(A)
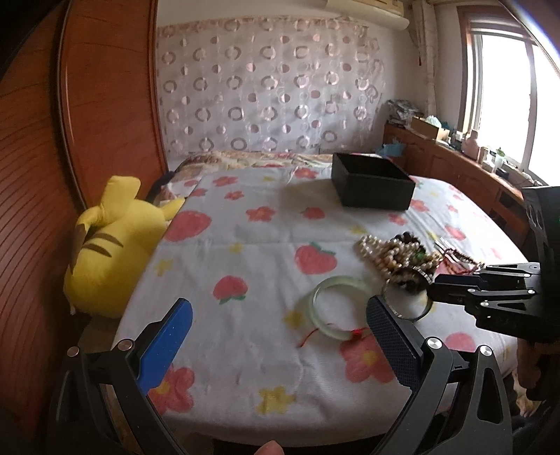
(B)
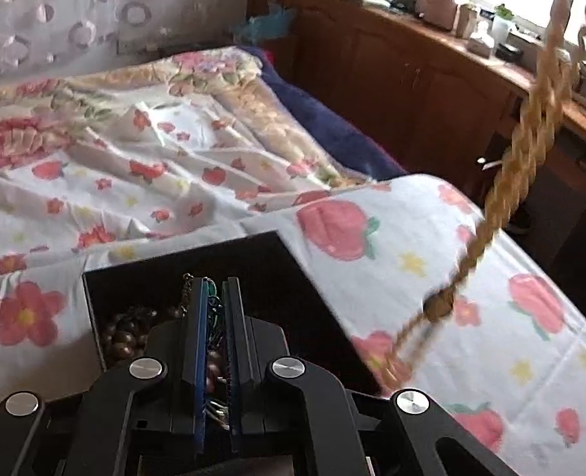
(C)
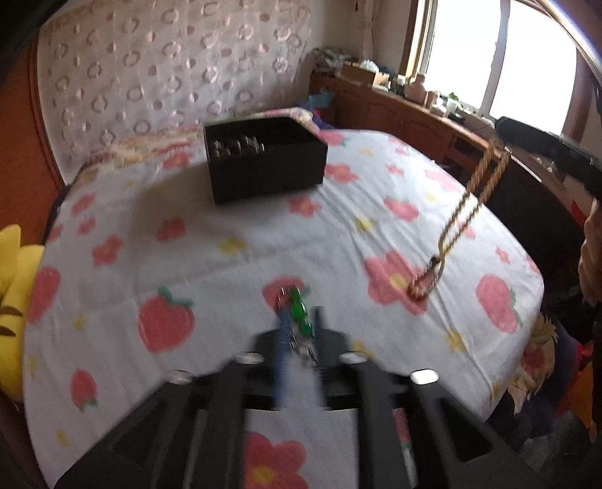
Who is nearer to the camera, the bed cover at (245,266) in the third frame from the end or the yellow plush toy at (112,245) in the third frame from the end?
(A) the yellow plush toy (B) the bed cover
B
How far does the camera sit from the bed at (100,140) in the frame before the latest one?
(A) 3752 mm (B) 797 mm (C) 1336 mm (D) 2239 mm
B
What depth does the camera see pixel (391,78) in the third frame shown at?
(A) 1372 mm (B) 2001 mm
A
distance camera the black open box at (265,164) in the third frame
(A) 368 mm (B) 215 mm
B
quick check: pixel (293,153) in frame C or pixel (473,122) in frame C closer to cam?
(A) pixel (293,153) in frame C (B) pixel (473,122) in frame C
A
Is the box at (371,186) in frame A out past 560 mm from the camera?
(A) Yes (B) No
B
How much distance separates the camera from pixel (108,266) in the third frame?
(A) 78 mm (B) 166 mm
B
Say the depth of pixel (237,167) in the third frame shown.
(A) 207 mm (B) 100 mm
A
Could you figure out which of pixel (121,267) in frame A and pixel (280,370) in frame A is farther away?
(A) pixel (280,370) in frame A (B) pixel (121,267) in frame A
B
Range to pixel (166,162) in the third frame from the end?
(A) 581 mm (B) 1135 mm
B
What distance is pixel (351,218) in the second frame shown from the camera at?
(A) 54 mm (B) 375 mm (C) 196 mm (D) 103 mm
B
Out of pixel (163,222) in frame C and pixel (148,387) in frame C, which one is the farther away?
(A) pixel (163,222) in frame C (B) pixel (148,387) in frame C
A
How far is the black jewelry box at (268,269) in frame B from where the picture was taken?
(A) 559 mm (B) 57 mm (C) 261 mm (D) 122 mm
C
